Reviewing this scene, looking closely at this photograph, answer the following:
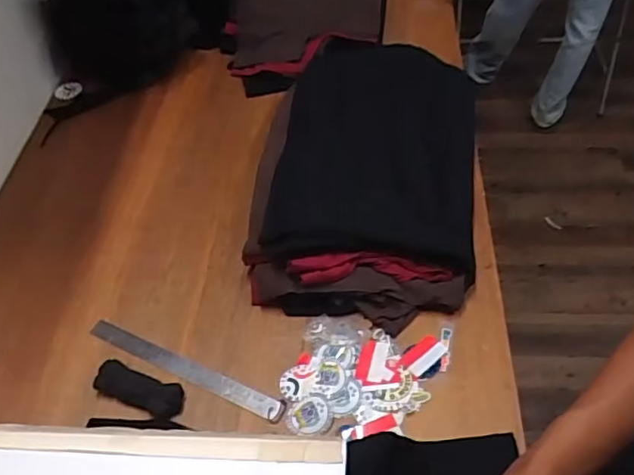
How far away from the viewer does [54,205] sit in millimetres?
1011

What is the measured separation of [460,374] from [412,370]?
0.069m

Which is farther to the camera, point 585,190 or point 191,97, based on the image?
point 585,190

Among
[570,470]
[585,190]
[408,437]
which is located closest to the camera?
[570,470]

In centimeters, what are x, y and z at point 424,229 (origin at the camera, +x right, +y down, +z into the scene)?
(16.8, -1.2, 88.4)

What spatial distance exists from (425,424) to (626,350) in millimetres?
374

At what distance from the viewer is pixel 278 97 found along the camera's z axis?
3.968ft

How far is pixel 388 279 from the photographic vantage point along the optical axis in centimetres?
86.0

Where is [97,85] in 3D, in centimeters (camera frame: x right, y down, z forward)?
(-47.1, -32.9, 129.4)

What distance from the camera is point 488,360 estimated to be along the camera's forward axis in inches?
32.16

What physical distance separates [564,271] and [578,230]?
0.215 metres

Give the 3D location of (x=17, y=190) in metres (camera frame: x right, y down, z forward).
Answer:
(-0.521, -0.081, 1.052)

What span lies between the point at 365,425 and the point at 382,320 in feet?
0.529

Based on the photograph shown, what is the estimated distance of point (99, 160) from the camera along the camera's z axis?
1.095 meters

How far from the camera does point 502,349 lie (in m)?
0.822

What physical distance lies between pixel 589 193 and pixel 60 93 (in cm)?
175.4

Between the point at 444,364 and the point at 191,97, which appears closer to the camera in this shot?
the point at 444,364

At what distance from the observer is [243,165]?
1126mm

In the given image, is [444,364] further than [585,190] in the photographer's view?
No

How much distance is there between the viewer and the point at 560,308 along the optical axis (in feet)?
5.745

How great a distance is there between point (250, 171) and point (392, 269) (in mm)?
367

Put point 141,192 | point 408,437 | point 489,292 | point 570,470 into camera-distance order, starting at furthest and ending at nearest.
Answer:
point 141,192 → point 489,292 → point 408,437 → point 570,470

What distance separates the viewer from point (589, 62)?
217.8 cm
